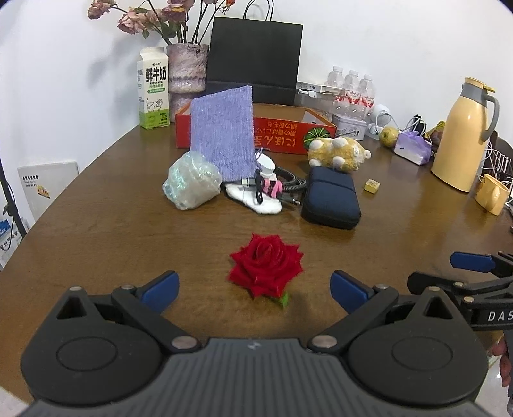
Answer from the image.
**The purple cloth seen at (221, 117) vs the iridescent plastic wrap seen at (193, 181): which is smaller in real life?
A: the iridescent plastic wrap B: the purple cloth**
A

**Which is it for the red cardboard box seen at (282, 128) to reach the iridescent plastic wrap seen at (193, 181): farther from the camera, or closer to it?
A: closer B: farther**
A

**What horizontal direction, left or right, takes the iridescent plastic wrap seen at (193, 181) to the yellow plush toy in this picture?
A: right B: left**
A

